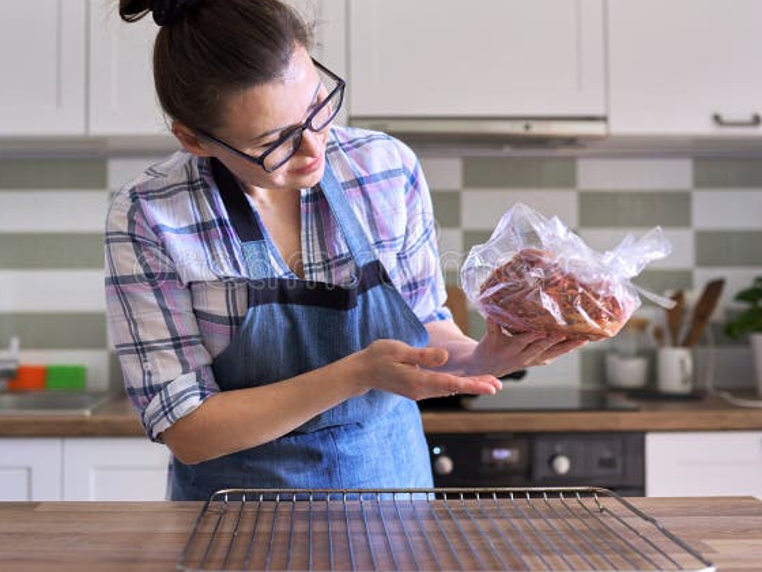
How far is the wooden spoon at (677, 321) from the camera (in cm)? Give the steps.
Opposite edges: (679, 290), (674, 345)
Physical size across the line of sight ≈ 15.0 cm
Size in the image = sqrt((679 - 674)^2 + (345 - 290)^2) = 55 px
Focal length ≈ 980 px
Depth = focal length * physical size / size in the image = 980 * 15.0 / 55 = 267.3 cm
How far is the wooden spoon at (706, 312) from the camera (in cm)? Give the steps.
Opposite edges: (720, 277), (685, 347)
Physical size across the line of sight ≈ 20.5 cm
Size in the image = sqrt((720 - 685)^2 + (347 - 277)^2) = 78 px
Depth = focal length * physical size / size in the image = 980 * 20.5 / 78 = 257.6 cm
